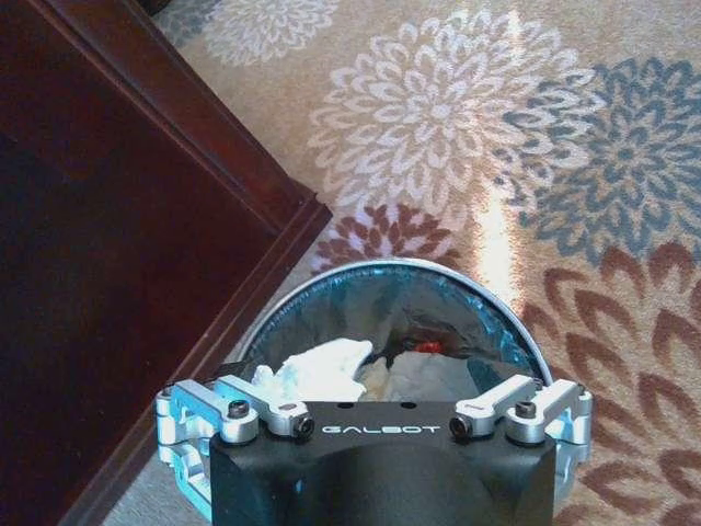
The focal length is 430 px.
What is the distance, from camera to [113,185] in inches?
17.05

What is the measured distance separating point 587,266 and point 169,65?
526 millimetres

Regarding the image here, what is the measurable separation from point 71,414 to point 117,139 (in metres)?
0.362

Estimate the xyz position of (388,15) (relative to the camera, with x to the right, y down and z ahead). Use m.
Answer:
(0.080, -0.469, 0.796)

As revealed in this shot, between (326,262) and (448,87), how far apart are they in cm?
35.2

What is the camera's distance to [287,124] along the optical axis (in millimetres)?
765

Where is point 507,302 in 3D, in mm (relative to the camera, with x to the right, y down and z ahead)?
(206, 47, 541)

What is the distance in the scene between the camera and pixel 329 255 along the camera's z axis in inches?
25.19

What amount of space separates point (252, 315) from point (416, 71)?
48.9 cm

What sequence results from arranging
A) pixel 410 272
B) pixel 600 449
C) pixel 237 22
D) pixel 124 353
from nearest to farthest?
pixel 410 272 → pixel 600 449 → pixel 124 353 → pixel 237 22

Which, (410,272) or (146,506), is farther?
(146,506)

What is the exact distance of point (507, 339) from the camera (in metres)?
0.281

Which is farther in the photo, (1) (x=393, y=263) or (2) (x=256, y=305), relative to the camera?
(2) (x=256, y=305)

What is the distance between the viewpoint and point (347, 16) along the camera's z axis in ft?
2.716

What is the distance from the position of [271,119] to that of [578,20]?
53.2 cm

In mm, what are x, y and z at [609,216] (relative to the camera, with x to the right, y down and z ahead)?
(339, -63, 545)

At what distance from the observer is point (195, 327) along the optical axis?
1.856 feet

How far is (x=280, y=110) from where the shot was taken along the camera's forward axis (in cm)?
78.4

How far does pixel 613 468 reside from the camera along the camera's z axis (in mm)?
451

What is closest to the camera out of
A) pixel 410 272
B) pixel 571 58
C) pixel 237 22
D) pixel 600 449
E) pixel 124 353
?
pixel 410 272

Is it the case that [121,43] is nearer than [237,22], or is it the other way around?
[121,43]

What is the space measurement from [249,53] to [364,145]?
372 millimetres

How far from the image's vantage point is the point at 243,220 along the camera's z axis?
1.800 feet
